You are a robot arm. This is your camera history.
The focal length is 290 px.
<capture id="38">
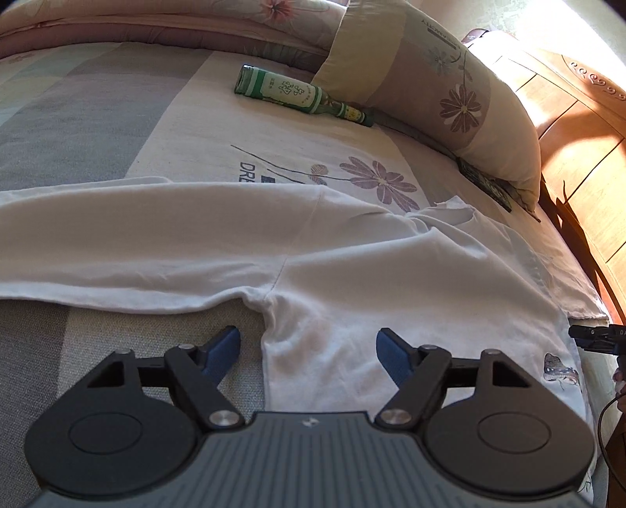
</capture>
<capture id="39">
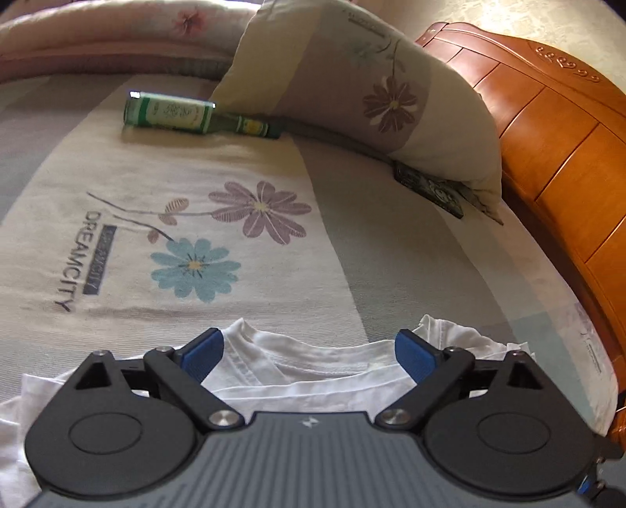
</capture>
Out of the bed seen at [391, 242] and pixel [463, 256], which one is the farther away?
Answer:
pixel [463, 256]
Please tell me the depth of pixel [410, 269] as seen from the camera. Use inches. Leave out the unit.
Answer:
12.8
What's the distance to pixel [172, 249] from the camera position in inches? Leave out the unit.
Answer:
9.0
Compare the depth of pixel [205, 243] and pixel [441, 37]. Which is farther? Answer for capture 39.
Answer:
pixel [441, 37]
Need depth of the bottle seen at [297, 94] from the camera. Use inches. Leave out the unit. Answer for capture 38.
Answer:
15.6
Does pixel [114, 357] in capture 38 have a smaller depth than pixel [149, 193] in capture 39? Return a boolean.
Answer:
True
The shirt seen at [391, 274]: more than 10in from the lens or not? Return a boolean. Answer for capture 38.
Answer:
False
